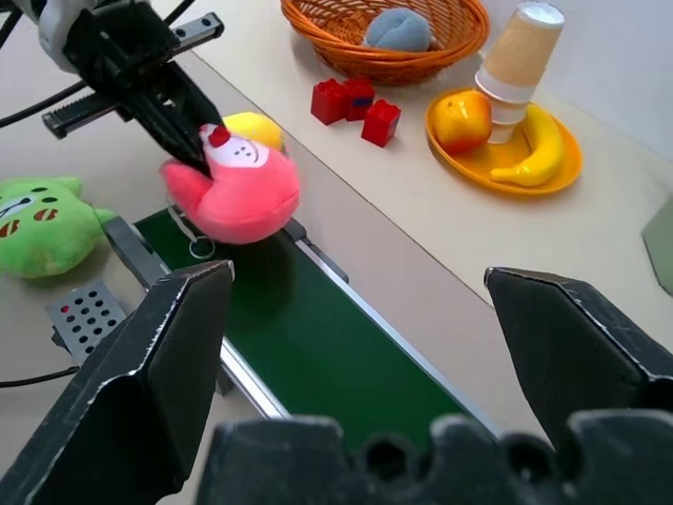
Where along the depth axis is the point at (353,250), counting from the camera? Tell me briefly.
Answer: The camera is separated from the point at (353,250) by 388 mm.
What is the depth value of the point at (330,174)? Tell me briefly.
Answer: The distance from the camera to the point at (330,174) is 445 mm.
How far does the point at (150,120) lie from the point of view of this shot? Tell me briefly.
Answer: The camera sees the point at (150,120) at a depth of 256 mm.
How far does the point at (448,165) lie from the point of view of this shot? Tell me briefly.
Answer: The camera is separated from the point at (448,165) by 482 mm.
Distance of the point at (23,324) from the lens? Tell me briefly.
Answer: The point at (23,324) has a depth from the camera of 296 mm.
